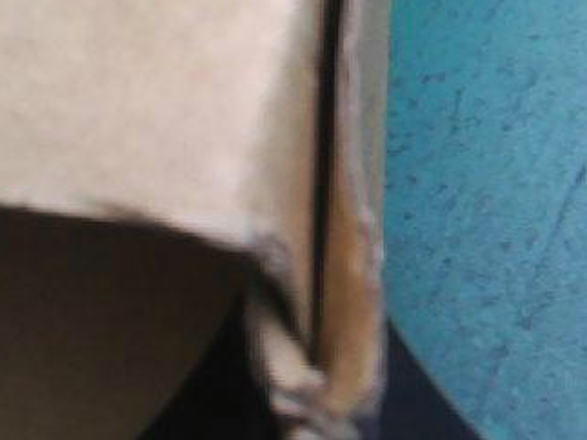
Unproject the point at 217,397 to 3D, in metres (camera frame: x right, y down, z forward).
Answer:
(-0.008, 0.017, 0.092)

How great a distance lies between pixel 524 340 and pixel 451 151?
0.06m

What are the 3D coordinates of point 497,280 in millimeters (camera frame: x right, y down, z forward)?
(57, 17, 253)

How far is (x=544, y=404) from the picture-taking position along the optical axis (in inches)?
9.32

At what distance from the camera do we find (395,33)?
29.8 centimetres

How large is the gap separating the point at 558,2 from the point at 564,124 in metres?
0.05

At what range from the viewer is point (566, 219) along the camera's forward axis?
25.8 cm

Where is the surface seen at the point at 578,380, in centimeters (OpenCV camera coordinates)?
(7.3, 4.1, 23.7)

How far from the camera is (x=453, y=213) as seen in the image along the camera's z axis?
0.27 meters

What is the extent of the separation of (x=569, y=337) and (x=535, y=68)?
0.09 metres

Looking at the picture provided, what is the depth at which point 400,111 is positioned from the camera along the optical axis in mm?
284

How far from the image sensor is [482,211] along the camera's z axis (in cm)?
26.3

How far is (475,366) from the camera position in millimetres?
244

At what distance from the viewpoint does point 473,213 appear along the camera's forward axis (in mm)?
264

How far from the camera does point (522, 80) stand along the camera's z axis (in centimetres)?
28.1
